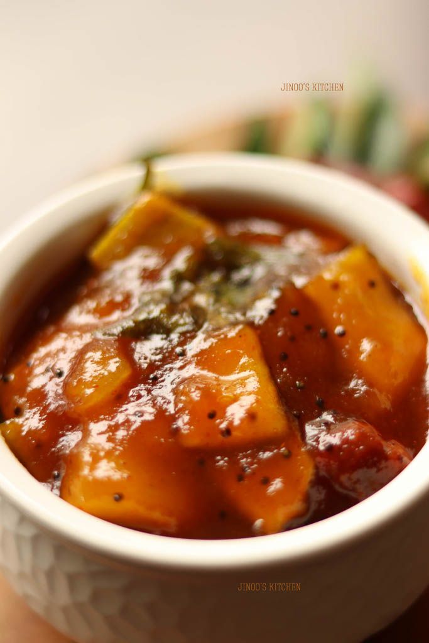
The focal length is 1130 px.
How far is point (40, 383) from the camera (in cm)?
21.8
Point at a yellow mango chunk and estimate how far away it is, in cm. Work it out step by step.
Position in the image: (132, 481)
Opposite edges: (67, 461), (200, 506)
Size in the image = sqrt((200 - 67)**2 + (506 - 461)**2) = 140 px
Physical size ~ 2.5 cm
Distance = focal length * physical size / size in the image = 1130 * 2.5 / 140 = 20.2 cm
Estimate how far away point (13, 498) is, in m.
0.196
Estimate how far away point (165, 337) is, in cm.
22.3
